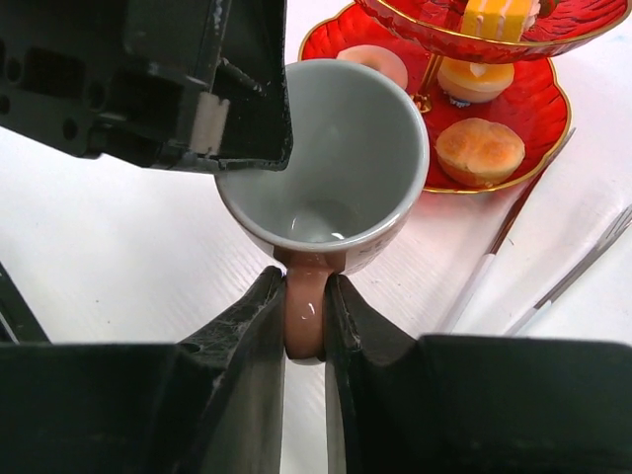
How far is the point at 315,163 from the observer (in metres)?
0.163

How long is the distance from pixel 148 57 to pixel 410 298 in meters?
0.259

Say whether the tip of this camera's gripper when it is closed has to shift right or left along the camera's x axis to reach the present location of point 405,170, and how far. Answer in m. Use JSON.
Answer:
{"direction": "right", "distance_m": 0.033}

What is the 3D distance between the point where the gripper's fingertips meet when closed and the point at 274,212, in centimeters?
3.2

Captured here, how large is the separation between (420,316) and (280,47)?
0.719 feet

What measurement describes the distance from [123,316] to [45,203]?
0.119 m

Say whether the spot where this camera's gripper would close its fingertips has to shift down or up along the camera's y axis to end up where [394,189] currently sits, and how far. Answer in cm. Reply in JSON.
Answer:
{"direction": "up", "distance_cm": 3.4}

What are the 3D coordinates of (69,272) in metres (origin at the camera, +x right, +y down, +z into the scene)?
(-0.177, 0.028, 0.279)

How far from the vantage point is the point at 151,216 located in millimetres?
302

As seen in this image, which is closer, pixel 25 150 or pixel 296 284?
pixel 296 284

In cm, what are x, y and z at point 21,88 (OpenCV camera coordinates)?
(-4.8, -2.4, 6.2)

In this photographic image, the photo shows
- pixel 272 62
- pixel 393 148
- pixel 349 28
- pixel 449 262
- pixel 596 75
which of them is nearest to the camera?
pixel 272 62

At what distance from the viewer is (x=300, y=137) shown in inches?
5.96

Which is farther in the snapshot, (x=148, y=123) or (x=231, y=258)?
(x=231, y=258)

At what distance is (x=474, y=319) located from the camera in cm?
27.7

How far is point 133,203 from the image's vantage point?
30.6 centimetres

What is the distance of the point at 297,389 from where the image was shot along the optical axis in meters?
0.250

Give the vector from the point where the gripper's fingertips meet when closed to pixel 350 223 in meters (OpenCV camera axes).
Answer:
(0.019, -0.023, 0.024)

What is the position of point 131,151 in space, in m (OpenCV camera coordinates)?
(-0.033, -0.015, 0.069)

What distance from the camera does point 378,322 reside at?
0.091 meters

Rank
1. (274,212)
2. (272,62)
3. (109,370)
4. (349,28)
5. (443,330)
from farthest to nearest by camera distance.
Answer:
1. (349,28)
2. (443,330)
3. (274,212)
4. (272,62)
5. (109,370)

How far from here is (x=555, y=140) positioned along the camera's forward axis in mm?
316

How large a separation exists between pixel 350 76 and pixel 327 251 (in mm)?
63

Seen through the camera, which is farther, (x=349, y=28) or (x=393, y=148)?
(x=349, y=28)

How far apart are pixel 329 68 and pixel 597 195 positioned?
0.316 m

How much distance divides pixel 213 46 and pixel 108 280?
0.263m

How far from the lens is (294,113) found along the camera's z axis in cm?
14.2
